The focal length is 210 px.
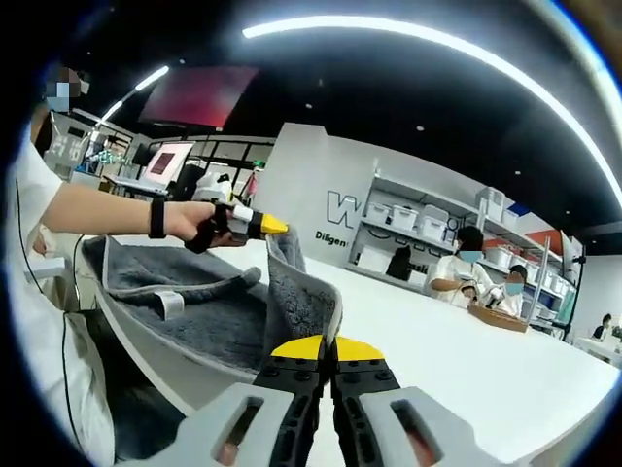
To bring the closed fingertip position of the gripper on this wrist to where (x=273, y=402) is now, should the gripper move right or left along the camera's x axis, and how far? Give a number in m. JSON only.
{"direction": "left", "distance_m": 0.028}

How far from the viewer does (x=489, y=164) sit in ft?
6.697

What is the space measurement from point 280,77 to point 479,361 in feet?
10.164

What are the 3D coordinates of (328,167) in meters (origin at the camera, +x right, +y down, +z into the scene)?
(0.085, -1.154, 2.998)

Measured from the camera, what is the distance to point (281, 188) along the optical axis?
3.005m

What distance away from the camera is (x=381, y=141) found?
280.8 cm

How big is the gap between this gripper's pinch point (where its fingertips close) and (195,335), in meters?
0.154

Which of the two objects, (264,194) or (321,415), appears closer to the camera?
(321,415)

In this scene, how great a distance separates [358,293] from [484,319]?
0.715 m

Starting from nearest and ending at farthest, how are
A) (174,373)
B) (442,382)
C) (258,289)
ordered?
(174,373), (442,382), (258,289)

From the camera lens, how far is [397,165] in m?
2.824

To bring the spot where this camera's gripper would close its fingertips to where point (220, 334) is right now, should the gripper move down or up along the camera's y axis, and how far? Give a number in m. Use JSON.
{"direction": "down", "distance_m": 0.046}

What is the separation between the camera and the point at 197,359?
136 millimetres

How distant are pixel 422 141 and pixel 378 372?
3080mm

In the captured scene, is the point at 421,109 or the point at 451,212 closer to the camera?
the point at 421,109

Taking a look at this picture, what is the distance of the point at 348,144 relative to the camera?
2.967 m

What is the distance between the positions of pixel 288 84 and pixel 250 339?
297.8 centimetres

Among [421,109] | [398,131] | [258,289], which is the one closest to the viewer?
[258,289]

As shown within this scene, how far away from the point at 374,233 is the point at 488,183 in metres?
2.143

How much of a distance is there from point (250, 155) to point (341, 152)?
2.137 metres

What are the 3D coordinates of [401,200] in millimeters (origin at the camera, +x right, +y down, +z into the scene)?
(1115, -594, 2694)

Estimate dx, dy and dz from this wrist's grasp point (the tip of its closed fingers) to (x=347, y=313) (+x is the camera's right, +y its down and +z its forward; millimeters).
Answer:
(42, 96, 293)

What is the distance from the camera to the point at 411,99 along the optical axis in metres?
1.753

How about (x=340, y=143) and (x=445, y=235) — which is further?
(x=340, y=143)

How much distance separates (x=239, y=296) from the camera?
12.61 inches

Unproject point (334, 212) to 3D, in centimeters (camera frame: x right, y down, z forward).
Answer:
(18.1, -44.8, 298.0)

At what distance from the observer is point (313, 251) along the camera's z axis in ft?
9.887
